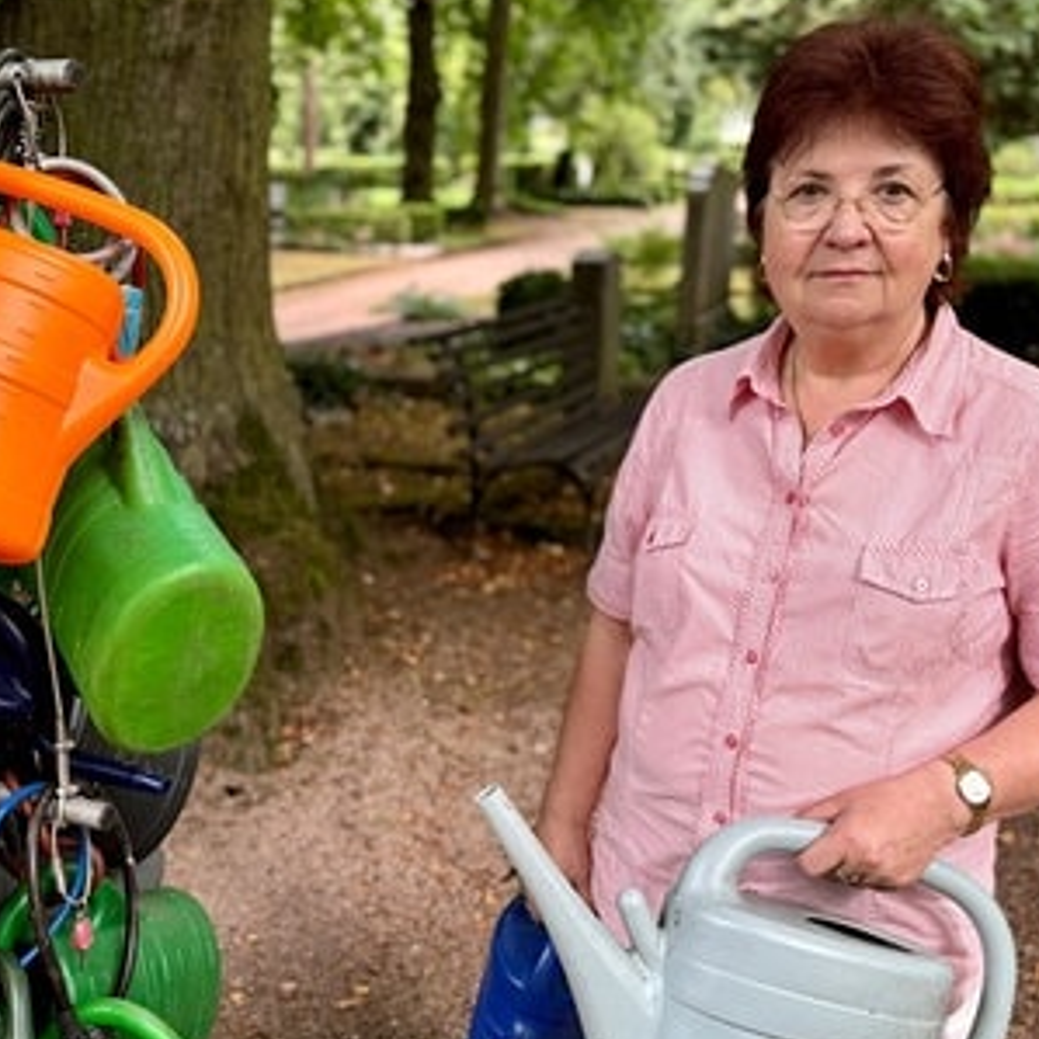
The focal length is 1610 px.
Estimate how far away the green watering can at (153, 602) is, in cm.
116.2
